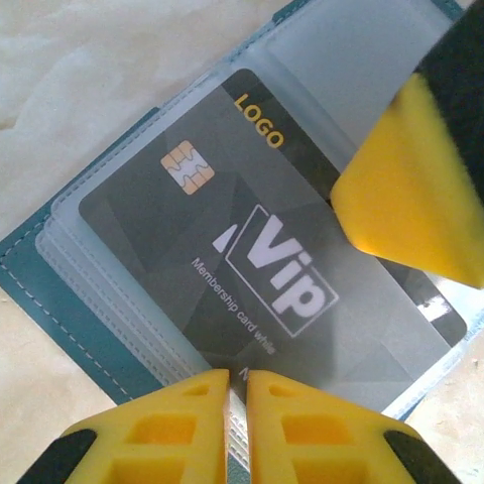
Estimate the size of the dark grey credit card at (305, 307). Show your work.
Real span: about 8.5 cm
Edges: (160, 135), (387, 405)
Apparent span = sqrt((387 - 160)^2 + (405 - 135)^2) = 353 px
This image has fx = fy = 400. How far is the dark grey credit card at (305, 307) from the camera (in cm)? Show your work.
Distance = focal length * real span / apparent span = 400 * 8.5 / 353 = 9.6 cm
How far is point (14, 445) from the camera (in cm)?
8.9
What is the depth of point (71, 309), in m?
0.094
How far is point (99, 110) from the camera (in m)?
0.115
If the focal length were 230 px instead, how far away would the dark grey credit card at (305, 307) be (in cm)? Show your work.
Distance = focal length * real span / apparent span = 230 * 8.5 / 353 = 5.5 cm
